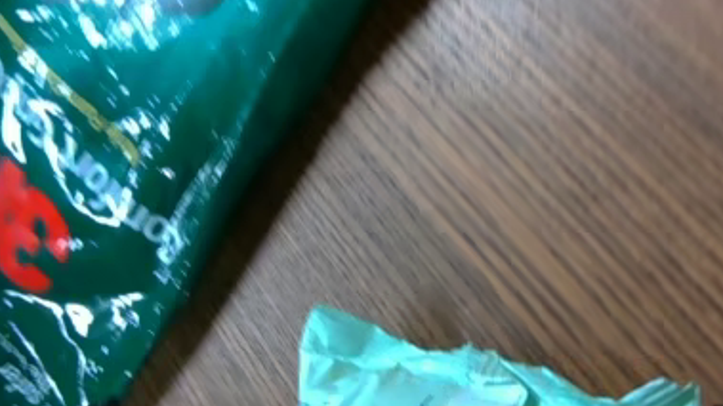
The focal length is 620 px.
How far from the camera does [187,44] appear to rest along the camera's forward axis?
0.156 meters

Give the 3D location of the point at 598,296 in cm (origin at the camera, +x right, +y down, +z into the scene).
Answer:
(4.8, 1.9, 12.1)

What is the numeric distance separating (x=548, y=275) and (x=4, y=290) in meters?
0.155

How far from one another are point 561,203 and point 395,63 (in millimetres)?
52

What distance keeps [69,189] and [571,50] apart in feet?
0.438

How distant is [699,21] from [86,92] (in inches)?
5.85

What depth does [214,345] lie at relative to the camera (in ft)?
0.553

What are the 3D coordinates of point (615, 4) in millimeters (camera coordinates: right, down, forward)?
(53, -41, 124)

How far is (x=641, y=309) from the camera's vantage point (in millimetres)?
117

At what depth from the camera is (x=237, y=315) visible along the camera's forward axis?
16.6 centimetres

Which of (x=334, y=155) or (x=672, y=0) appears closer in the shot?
(x=672, y=0)

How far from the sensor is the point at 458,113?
139 millimetres

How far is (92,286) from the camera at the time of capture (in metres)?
0.172

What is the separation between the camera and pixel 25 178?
0.180 metres

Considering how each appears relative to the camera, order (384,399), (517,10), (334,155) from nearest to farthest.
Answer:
(384,399) → (517,10) → (334,155)

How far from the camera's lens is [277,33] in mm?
143

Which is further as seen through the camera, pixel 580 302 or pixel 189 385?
pixel 189 385

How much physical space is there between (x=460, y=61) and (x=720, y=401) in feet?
0.287

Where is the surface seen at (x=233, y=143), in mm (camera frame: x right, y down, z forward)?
(-30, -14, 151)

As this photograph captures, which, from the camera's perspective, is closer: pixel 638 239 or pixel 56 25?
pixel 638 239

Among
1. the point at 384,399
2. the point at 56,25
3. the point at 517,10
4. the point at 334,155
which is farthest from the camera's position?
the point at 56,25

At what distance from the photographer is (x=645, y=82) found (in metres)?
0.120

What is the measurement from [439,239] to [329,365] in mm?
39
